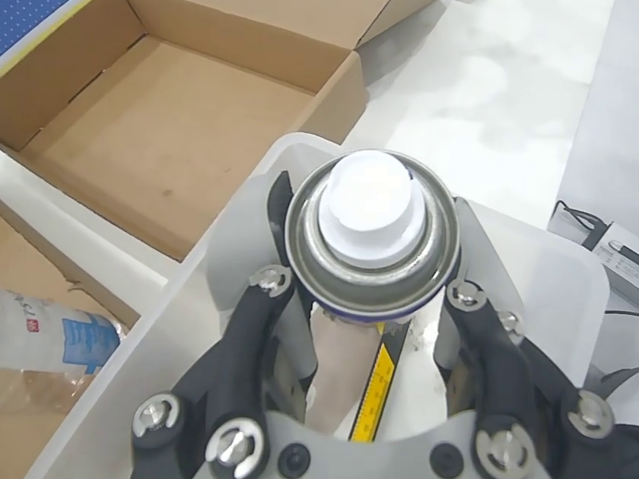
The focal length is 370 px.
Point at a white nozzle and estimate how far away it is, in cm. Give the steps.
Position in the image: (372, 205)
Edge pixels: (371, 150), (371, 268)
Apparent size = 268 − 150 = 118 px
True size ≈ 3.1 cm
Distance = focal length × true size ÷ apparent size = 370 × 3.1 ÷ 118 = 9.7 cm
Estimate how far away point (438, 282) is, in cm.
10.2
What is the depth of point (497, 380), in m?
0.073
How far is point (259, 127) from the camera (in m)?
0.356
